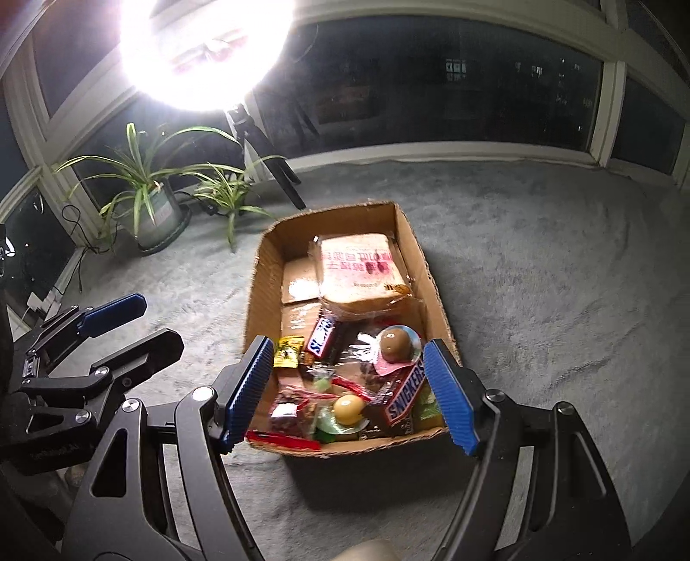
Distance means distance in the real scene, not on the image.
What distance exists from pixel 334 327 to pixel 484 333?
6.24 inches

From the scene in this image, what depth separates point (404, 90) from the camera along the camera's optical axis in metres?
0.422

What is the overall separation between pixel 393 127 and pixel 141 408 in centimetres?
57.5

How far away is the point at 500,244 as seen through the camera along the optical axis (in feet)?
1.059

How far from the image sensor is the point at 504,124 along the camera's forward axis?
0.448 m

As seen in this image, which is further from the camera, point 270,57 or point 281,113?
point 281,113

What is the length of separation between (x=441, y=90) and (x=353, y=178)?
0.861 feet

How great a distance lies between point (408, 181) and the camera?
1.476 feet

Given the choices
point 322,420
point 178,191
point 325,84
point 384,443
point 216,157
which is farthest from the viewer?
point 178,191

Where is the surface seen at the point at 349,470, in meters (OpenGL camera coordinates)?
(0.003, -0.173, -0.188)

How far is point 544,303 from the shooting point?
25.3 cm

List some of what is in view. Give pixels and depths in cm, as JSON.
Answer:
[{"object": "yellow ball", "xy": [347, 408], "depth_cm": 20.5}, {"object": "shallow cardboard box", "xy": [256, 302], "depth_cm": 25.9}, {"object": "brown ball snack", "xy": [395, 342], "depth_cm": 21.2}, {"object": "yellow sachet", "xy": [286, 352], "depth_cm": 26.0}]

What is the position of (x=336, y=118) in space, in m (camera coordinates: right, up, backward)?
(-0.019, 0.316, -0.477)

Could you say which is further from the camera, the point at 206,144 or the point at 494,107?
the point at 206,144

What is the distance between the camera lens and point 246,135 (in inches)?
13.84

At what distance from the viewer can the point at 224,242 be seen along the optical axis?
0.425 m

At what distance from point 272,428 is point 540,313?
0.300 metres

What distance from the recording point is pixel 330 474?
0.614 feet
